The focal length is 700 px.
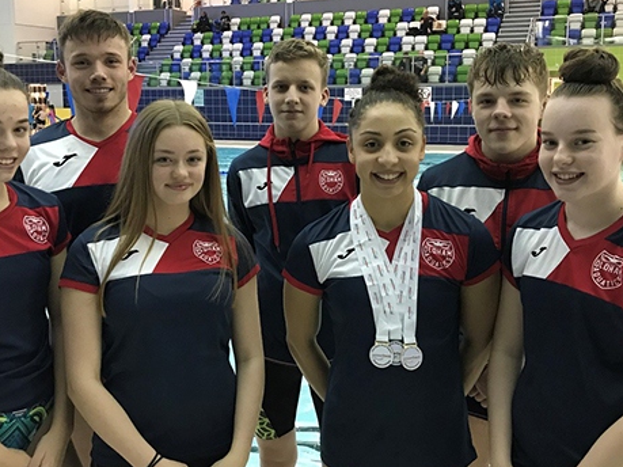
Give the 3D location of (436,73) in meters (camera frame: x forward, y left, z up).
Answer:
(16.42, -2.88, 3.69)

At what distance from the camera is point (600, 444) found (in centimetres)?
143

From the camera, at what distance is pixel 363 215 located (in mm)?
1750

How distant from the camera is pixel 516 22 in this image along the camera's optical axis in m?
19.0

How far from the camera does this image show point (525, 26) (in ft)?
61.1

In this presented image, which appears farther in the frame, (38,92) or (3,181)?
(38,92)

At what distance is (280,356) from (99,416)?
0.76 meters

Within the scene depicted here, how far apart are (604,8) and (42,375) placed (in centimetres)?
1842

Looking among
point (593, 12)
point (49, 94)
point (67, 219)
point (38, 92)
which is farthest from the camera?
point (49, 94)

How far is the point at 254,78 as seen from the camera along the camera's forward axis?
698 inches

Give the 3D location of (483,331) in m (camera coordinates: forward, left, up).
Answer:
(1.75, -0.43, -0.24)

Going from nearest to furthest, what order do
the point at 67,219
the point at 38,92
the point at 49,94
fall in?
the point at 67,219 → the point at 38,92 → the point at 49,94

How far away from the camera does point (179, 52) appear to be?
21680mm

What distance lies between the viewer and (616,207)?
1485 mm

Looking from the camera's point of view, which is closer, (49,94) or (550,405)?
(550,405)

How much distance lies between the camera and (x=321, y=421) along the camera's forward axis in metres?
1.89

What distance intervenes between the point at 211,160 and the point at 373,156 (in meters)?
0.41

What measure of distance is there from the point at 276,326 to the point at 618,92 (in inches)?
47.5

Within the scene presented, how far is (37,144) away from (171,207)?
0.68 meters

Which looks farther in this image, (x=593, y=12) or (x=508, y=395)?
(x=593, y=12)

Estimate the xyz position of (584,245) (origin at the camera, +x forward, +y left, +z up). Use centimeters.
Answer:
(150, -58, -2)

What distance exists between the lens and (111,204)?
5.68 feet

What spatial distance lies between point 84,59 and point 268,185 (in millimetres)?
673
